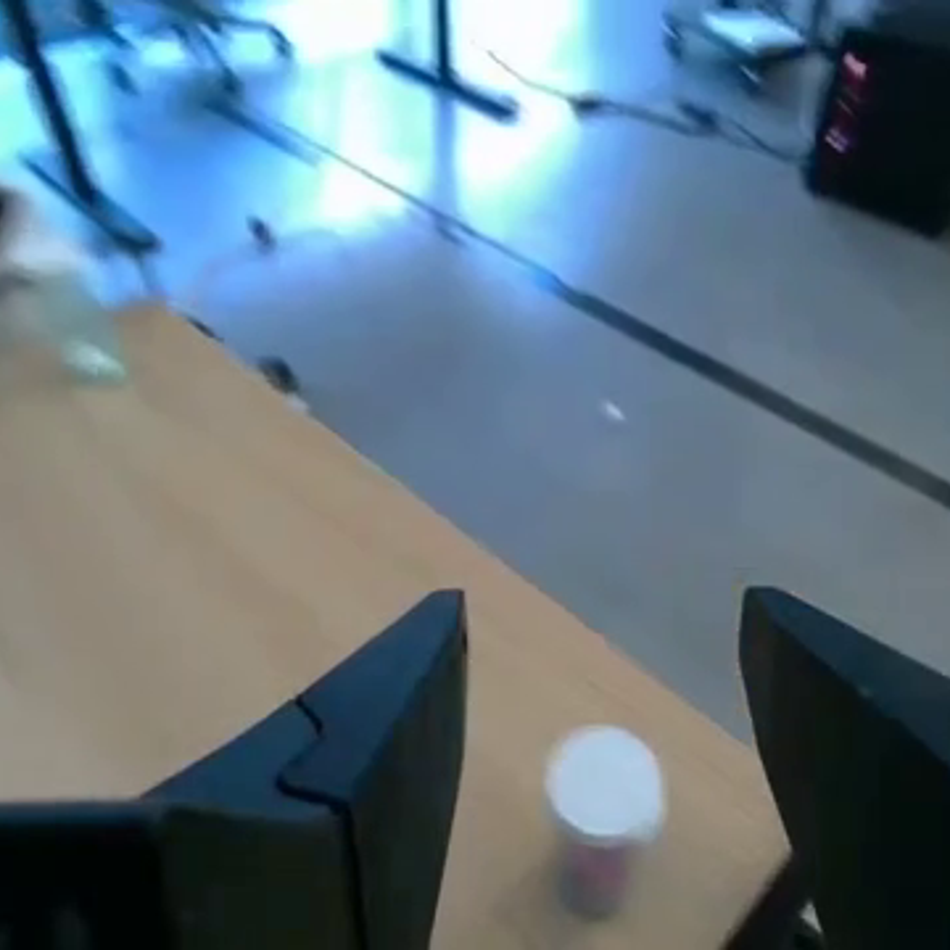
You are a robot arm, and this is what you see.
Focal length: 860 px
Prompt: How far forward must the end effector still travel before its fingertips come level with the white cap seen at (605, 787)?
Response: approximately 6.2 centimeters

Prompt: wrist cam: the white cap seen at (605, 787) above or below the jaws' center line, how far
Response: down 8.0 centimeters

